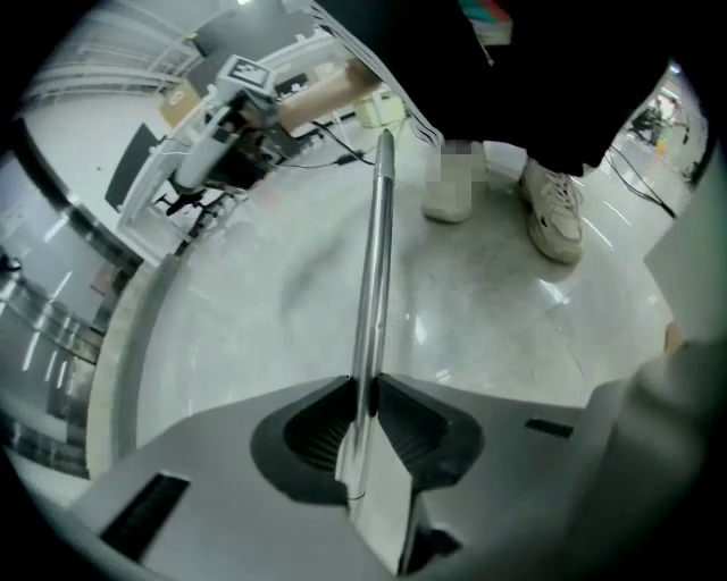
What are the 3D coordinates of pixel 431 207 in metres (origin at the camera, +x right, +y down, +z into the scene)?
(0.122, -0.152, 0.284)

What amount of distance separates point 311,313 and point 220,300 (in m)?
0.389

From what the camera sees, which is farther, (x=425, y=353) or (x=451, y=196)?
(x=451, y=196)

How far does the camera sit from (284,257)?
1.384 ft

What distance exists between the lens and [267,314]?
335 mm

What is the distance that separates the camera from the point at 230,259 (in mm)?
577

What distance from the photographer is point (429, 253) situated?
0.273 meters

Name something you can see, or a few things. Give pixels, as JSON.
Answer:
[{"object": "metal handle", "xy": [377, 249]}]

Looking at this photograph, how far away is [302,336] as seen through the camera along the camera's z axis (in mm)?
277

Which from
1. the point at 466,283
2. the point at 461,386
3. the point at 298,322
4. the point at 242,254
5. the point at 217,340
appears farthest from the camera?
the point at 242,254

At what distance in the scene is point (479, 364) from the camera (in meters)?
0.173

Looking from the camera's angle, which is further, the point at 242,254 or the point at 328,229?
the point at 242,254

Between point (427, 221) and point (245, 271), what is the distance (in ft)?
1.701

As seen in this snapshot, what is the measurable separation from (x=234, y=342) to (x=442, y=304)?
432mm

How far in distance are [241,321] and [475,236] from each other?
20.58 inches

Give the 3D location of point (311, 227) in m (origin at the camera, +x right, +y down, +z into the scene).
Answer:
(-0.145, -0.173, 0.447)

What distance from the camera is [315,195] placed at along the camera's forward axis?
0.558 metres

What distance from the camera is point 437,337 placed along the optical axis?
0.207 metres
